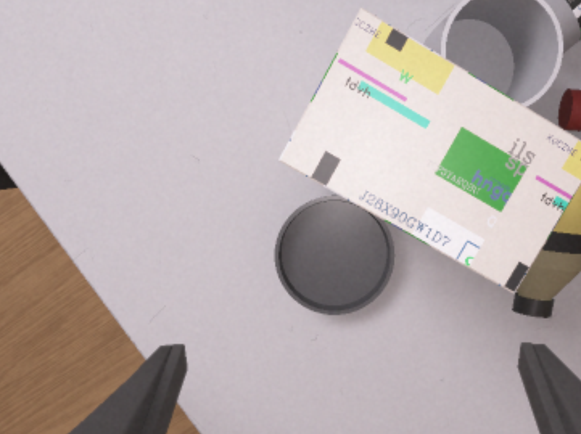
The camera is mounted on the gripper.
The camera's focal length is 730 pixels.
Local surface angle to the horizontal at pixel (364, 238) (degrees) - 0°
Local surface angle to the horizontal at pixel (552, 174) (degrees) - 0°
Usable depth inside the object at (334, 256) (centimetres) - 1.4cm
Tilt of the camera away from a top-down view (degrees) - 5°
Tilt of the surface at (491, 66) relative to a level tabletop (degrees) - 0°
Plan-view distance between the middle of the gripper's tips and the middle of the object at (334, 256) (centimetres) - 3.9cm
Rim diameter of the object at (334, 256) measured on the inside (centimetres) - 8.6cm
